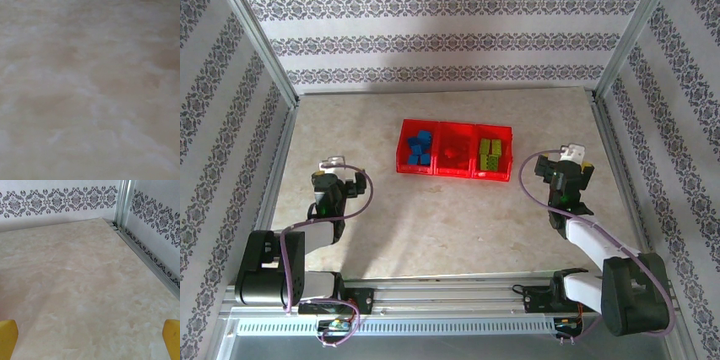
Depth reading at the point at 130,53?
30.5cm
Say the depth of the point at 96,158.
20.3cm
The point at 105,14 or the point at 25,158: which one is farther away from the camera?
the point at 105,14
